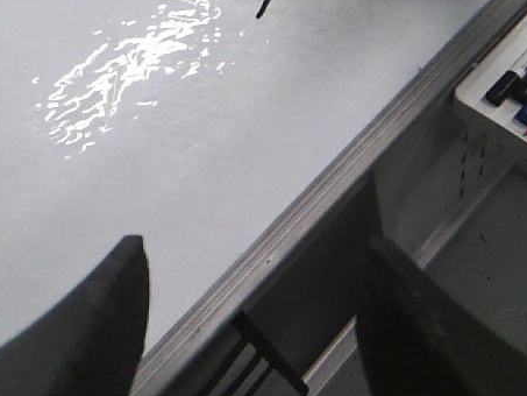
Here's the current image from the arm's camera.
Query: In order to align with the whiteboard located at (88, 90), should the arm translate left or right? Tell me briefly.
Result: Left, judging by the image.
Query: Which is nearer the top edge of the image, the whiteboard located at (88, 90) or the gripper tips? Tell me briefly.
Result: The whiteboard located at (88, 90) is nearer the top of the image than the gripper tips.
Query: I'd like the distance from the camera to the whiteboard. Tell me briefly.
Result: The whiteboard sits about 27 cm away.
